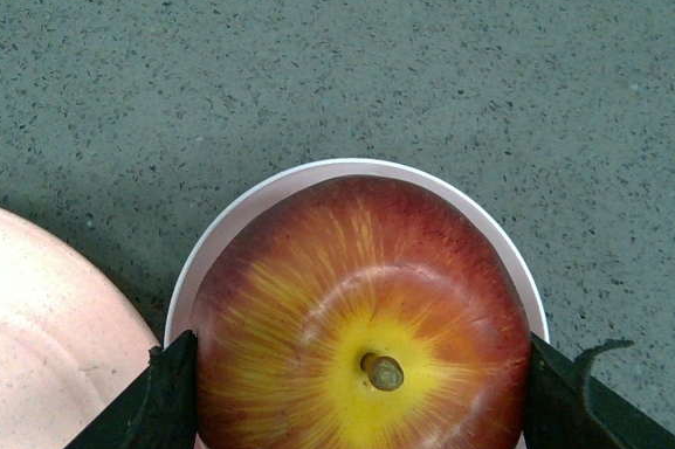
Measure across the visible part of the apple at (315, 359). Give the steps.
Real size ≈ 6.5 cm
Edge pixels: (198, 369), (529, 341)
Size in pixels = √((529 - 198)² + (369 - 341)²) = 332 px
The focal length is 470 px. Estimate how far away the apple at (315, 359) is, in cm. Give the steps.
Distance = focal length · real size / size in pixels = 470 · 6.5 / 332 = 9.2 cm
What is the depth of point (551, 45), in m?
0.233
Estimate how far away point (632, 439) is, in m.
0.068
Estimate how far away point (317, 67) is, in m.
0.213
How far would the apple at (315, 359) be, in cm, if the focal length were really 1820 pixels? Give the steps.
Distance = focal length · real size / size in pixels = 1820 · 6.5 / 332 = 35.6 cm
